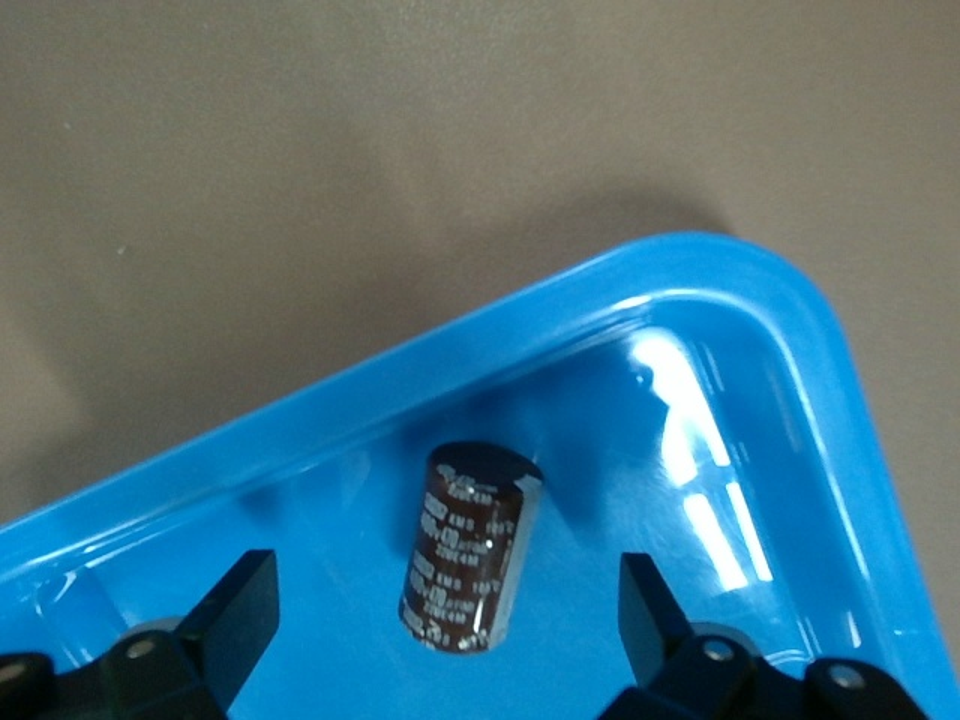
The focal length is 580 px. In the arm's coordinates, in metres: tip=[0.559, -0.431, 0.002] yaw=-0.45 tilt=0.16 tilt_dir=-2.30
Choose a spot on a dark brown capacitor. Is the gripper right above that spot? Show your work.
Dark brown capacitor: at (482, 494)
Where the gripper would land: (448, 586)
Gap right in the picture ≈ 0.011 m
Gap up in the picture ≈ 0.040 m
Picture right, in the arm's axes = (cos(yaw), sin(yaw)) = (cos(-0.45), sin(-0.45)) = (0.900, -0.435)
Picture up, in the arm's axes = (-sin(yaw), cos(yaw)) = (0.435, 0.900)
Move = gap right × picture right + gap up × picture up = 0.011 × (0.900, -0.435) + 0.040 × (0.435, 0.900) = (0.027, 0.031) m
New position = tip + move = (0.559, -0.431) + (0.027, 0.031) = (0.586, -0.400) m
Distance to move = √(0.027² + 0.031²) = 0.041 m
Lined up (within 0.02 m)? 0.041 ≥ 0.02, so no
